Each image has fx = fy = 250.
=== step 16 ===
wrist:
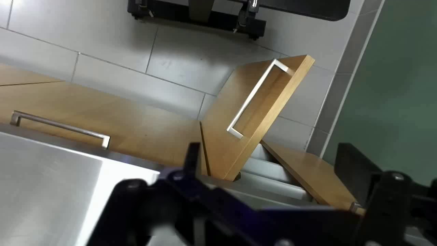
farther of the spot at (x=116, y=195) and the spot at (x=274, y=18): The spot at (x=274, y=18)
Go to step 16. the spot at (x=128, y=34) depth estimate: 1080 mm
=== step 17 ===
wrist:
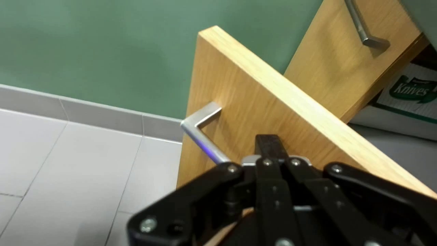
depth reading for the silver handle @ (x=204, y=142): 183 mm
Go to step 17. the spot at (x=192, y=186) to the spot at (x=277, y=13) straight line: 638 mm
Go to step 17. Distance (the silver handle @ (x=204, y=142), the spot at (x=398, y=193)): 117 mm
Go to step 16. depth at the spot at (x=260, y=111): 500 mm
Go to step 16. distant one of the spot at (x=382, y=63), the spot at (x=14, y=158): The spot at (x=382, y=63)
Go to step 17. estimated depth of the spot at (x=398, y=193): 102 mm
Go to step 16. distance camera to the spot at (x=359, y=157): 136 mm
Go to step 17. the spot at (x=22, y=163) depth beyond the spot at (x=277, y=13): 264 mm
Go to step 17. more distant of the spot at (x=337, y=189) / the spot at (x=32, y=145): The spot at (x=32, y=145)
